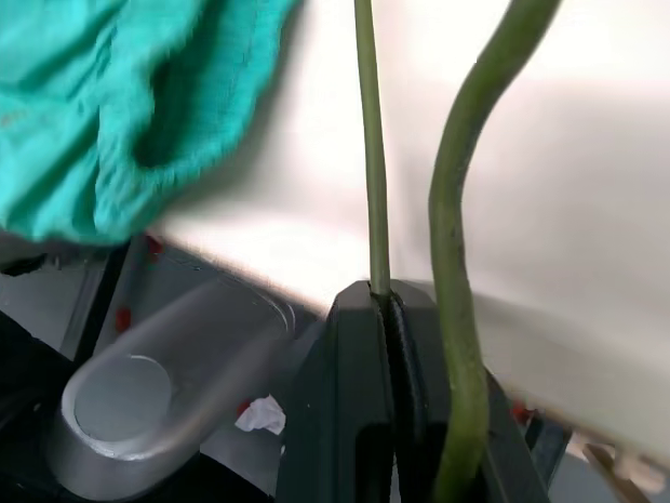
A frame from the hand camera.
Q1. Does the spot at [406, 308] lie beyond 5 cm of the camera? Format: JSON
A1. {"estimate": true}

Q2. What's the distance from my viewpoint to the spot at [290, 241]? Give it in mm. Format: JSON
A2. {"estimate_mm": 112}

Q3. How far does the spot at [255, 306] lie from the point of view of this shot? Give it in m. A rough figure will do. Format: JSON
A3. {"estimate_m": 0.33}

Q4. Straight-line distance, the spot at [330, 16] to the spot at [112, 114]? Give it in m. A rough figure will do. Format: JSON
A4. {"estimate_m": 0.06}

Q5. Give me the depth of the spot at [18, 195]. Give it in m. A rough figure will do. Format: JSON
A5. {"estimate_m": 0.11}

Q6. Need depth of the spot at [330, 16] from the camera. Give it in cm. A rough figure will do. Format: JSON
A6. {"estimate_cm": 11}

